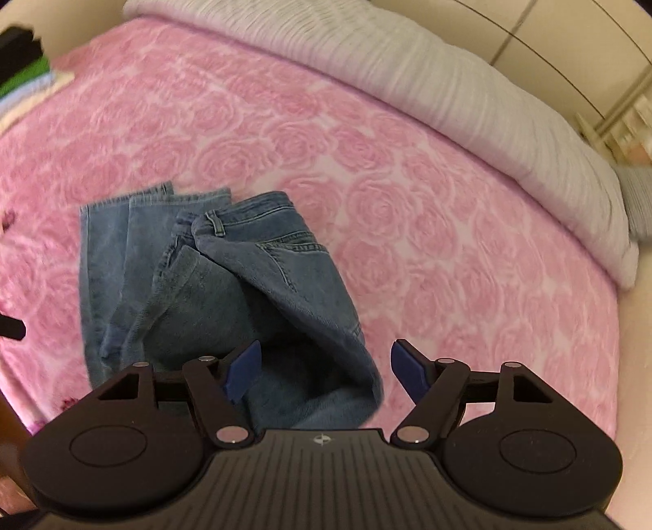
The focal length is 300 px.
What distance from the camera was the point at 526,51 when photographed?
1.098 m

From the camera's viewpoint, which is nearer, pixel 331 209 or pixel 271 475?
pixel 271 475

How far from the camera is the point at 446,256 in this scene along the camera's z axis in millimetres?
503

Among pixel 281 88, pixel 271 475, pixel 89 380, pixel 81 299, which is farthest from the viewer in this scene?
pixel 281 88

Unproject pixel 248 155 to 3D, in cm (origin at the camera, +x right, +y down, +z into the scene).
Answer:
(-13.1, -20.9, 48.7)

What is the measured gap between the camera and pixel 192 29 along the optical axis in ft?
2.100

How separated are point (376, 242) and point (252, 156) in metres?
0.257

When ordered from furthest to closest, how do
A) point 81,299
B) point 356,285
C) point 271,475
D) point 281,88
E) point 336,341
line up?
point 281,88 > point 356,285 > point 81,299 > point 336,341 > point 271,475

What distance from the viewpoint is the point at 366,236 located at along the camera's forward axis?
47.7cm

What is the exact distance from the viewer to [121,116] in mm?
457

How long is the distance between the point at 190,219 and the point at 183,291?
0.207 metres

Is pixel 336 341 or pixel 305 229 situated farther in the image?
pixel 305 229

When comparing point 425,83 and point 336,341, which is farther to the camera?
point 425,83

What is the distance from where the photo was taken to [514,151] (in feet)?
1.928

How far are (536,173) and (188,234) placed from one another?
762mm

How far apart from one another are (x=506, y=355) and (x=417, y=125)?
1.791 feet

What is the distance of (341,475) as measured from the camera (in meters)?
0.046

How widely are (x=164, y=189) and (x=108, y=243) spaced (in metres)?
0.122

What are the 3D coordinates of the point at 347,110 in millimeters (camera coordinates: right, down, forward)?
(50, -365, 602)

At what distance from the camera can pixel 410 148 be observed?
600 mm

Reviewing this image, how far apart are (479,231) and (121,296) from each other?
24.48 inches

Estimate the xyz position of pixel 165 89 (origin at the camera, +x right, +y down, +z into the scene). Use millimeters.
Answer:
(-354, -416, 516)

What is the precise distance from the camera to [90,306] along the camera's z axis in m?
0.302
